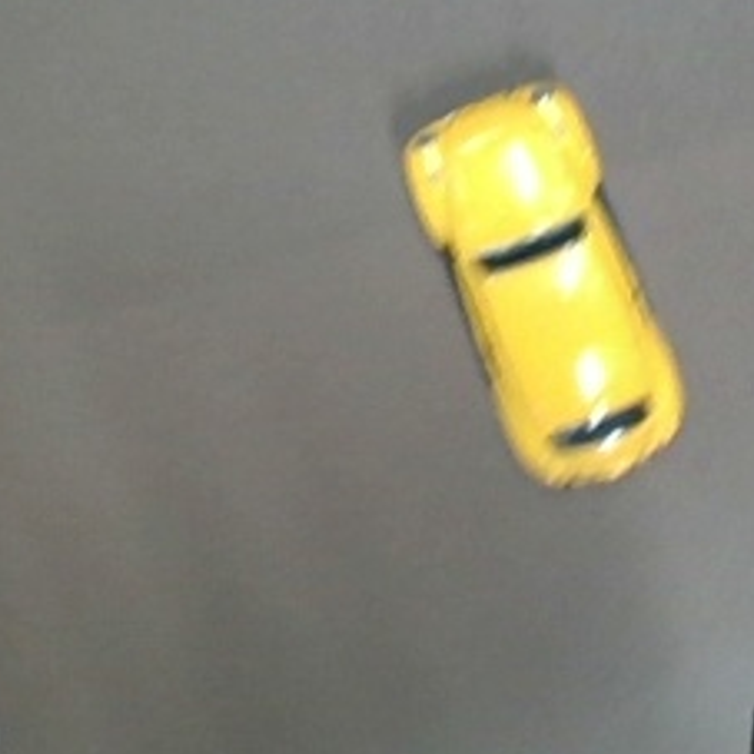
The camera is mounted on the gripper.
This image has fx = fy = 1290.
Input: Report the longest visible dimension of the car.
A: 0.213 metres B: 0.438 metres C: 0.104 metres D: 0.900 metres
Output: C
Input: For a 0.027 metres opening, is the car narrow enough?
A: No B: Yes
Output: A
